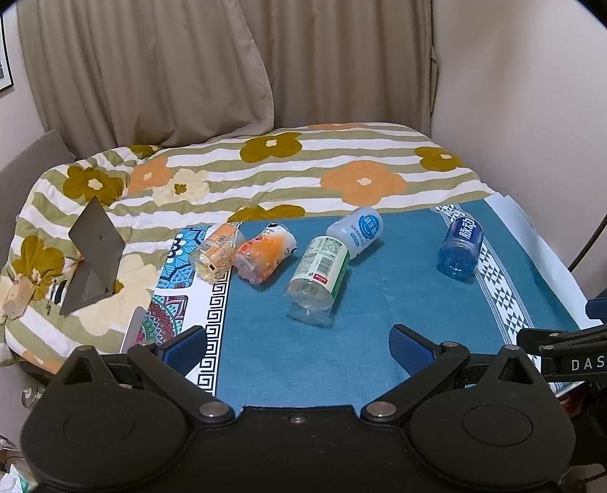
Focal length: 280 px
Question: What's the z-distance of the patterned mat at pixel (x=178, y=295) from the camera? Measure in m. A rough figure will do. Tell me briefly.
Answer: Roughly 0.41 m.

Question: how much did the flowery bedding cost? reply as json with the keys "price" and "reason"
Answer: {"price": null, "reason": "can't tell the price from a photo"}

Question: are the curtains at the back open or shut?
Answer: drawn shut

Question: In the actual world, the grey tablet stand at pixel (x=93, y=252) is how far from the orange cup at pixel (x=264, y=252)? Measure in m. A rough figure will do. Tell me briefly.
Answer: 0.55 m

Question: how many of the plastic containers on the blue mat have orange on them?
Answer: two of them have orange on them.

